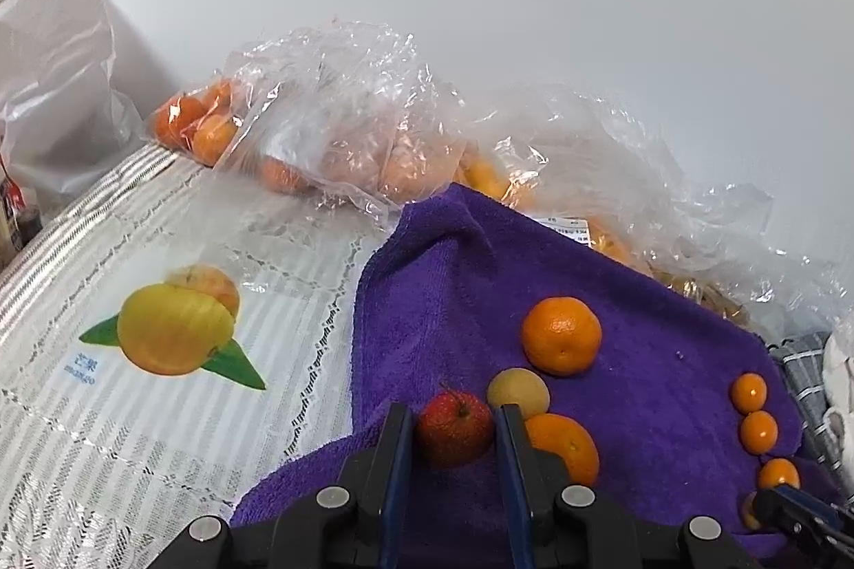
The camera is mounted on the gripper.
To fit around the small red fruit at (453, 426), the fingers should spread 2.1 cm.
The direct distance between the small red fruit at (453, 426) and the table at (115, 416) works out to 12.5 cm.
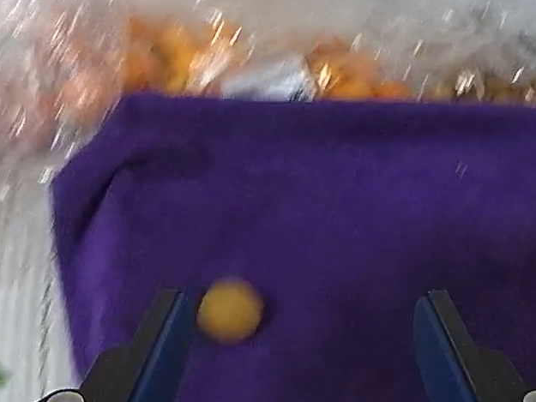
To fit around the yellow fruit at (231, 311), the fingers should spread 2.8 cm.
